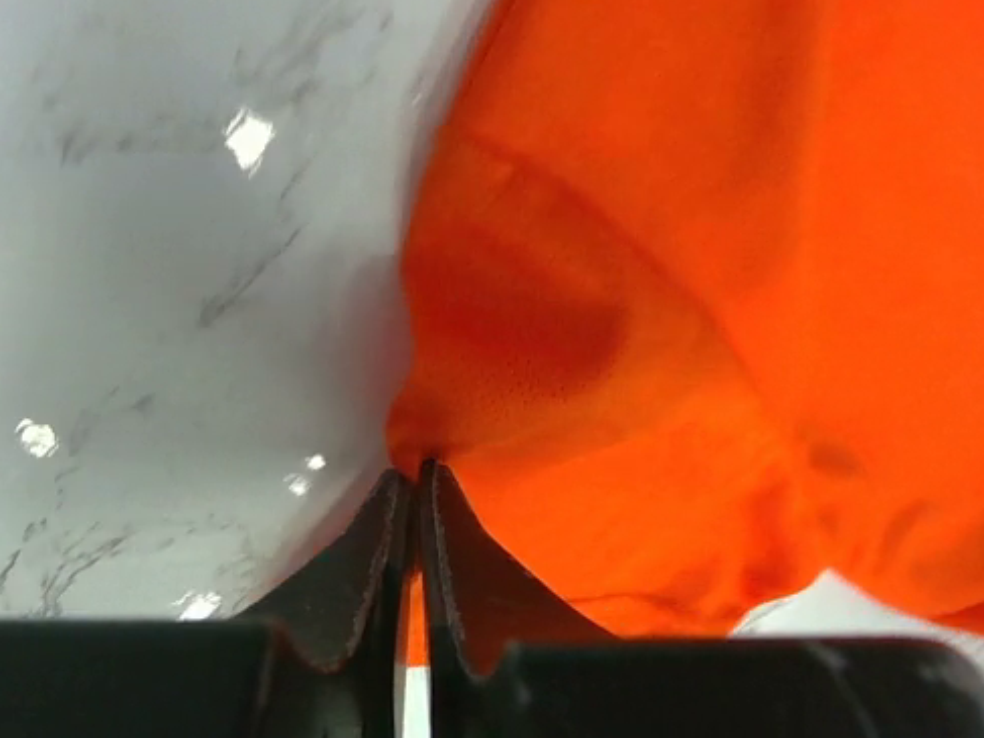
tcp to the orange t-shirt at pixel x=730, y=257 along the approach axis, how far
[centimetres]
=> 4.2 centimeters.
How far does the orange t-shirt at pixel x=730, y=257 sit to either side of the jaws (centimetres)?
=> 6.5 centimeters right.
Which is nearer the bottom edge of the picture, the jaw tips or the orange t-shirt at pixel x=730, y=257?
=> The jaw tips.
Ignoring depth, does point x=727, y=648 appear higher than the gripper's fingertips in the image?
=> No.
